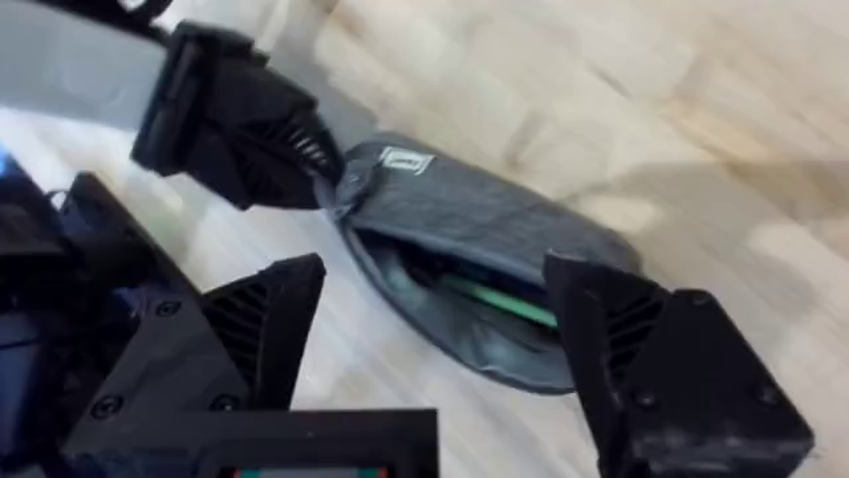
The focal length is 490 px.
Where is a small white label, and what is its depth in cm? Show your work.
Position in the image: (399, 158)
Edges: (381, 155), (428, 165)
Apparent span = √((428 − 381)² + (165 − 155)²) = 48 px
Real span ≈ 3.4 cm
Distance = focal length × real span / apparent span = 490 × 3.4 / 48 = 34.7 cm
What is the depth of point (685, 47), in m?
0.306
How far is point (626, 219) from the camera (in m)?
0.329
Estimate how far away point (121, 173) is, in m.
0.499
